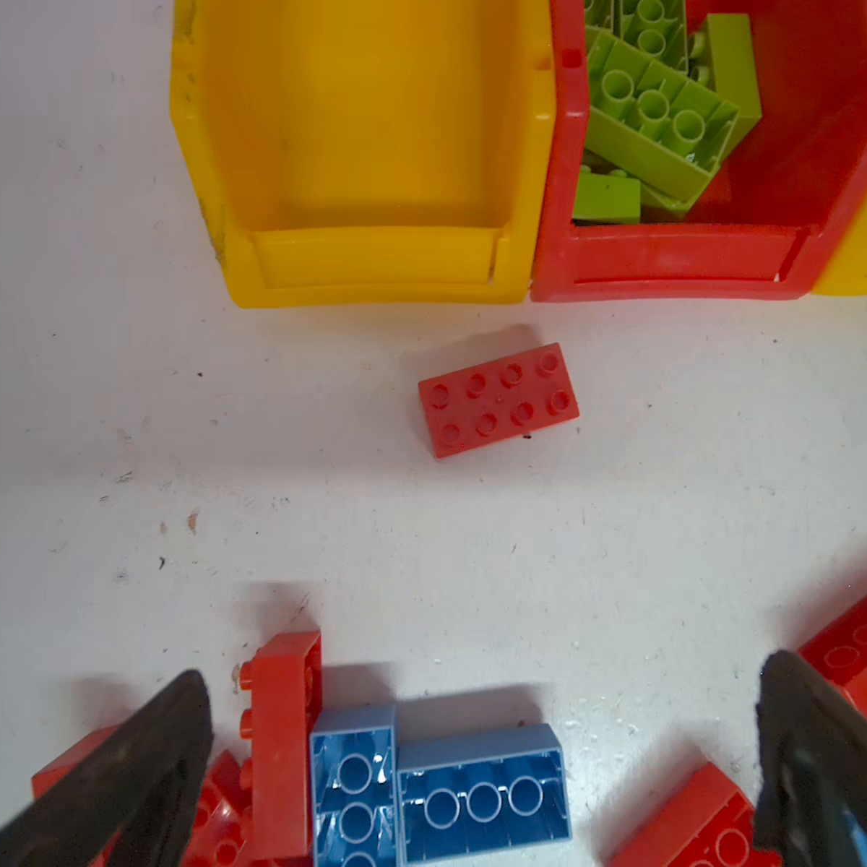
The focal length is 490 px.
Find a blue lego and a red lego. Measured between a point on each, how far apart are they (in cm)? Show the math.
Blue lego: at (481, 787), depth ≈ 19.5 cm
Red lego: at (491, 402), depth ≈ 20.7 cm
Difference across the image ≈ 14.5 cm
Depth difference = 20.7 - 19.5 = 1.2 cm
Total distance = √(difference across the image² + depth difference²) = √(14.5² + 1.2²) = 14.5 cm
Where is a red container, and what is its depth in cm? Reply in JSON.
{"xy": [761, 233], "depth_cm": 19.0}
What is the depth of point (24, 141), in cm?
22.8
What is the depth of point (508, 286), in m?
0.20
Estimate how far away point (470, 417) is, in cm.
20.6
